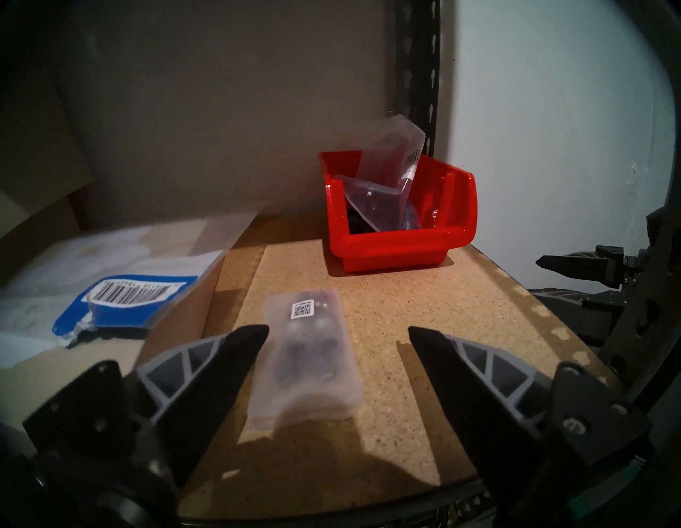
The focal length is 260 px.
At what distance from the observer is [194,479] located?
8.3cm

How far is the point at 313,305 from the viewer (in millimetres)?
164

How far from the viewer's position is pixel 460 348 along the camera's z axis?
0.088m

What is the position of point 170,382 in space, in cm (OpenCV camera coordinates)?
(-5.0, 3.6, 7.0)

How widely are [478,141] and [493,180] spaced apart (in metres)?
0.070

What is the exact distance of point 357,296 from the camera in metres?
0.181

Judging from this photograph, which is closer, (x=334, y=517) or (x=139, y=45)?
(x=334, y=517)

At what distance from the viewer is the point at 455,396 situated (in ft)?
0.264

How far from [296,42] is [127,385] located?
0.340 m

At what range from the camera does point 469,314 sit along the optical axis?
0.522 feet

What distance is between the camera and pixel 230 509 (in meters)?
0.075

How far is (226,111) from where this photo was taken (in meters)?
0.280

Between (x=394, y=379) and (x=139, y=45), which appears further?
(x=139, y=45)

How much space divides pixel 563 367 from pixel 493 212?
409 mm

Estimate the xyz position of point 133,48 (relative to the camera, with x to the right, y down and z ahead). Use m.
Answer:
(-0.234, -0.244, 0.219)

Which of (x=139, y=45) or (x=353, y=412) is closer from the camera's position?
(x=353, y=412)

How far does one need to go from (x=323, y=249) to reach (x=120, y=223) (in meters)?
0.302
